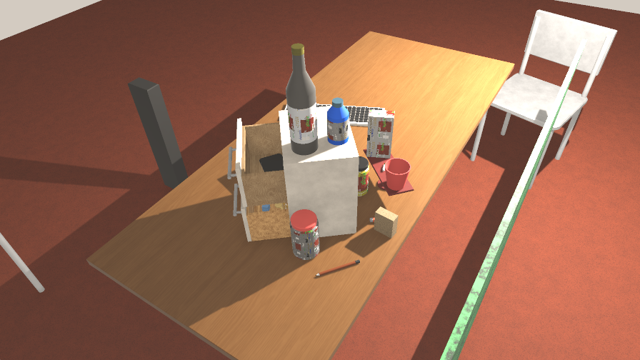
* **the jar at (305,234) distance to camera (m):** 1.26
* **the box at (386,222) camera depth (m):** 1.36
* **distance between the bottle at (301,106) and the jar at (305,234) (m):** 0.37
* **closer one (the point at (271,227), the bottle at (301,106)):** bottle at (301,106)
* **the point at (362,178) distance from lens (m):** 1.47
* **nearer item, the point at (346,143) vs the point at (256,157):** point at (346,143)
